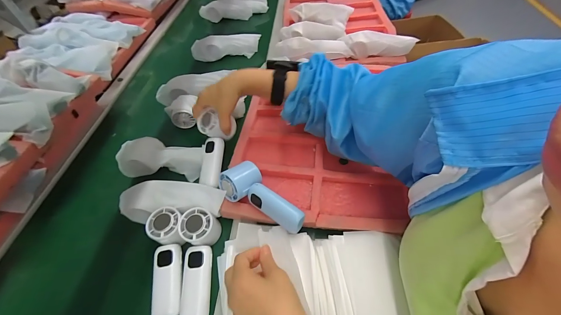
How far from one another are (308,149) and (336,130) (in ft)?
0.355

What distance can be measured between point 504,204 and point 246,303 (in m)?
0.257

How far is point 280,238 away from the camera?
376mm

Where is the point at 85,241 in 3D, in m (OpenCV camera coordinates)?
(-0.389, 0.169, 0.499)

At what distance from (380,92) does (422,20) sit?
4.131 ft

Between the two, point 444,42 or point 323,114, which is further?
point 444,42

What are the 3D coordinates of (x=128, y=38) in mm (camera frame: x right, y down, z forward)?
(-480, -375, 787)

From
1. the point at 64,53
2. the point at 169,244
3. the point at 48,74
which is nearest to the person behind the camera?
the point at 169,244

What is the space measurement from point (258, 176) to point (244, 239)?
106 millimetres

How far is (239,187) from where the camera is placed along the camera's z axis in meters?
0.406

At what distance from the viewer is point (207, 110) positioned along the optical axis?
0.482 metres

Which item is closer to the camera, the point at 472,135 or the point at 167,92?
the point at 472,135

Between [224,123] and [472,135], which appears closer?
[472,135]

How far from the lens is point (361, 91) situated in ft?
1.169

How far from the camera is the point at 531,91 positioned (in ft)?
0.547

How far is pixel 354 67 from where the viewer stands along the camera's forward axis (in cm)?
42.7

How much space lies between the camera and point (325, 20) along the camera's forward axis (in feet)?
2.545

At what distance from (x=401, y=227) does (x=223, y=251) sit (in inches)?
11.06

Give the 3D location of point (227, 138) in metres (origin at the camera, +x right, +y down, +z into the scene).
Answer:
(-0.107, -0.039, 0.502)

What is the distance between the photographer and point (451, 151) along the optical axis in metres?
0.205

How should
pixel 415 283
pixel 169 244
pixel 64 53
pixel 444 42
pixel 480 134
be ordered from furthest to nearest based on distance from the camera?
pixel 444 42 → pixel 64 53 → pixel 169 244 → pixel 415 283 → pixel 480 134

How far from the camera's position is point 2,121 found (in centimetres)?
45.8

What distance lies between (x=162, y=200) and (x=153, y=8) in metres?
0.817
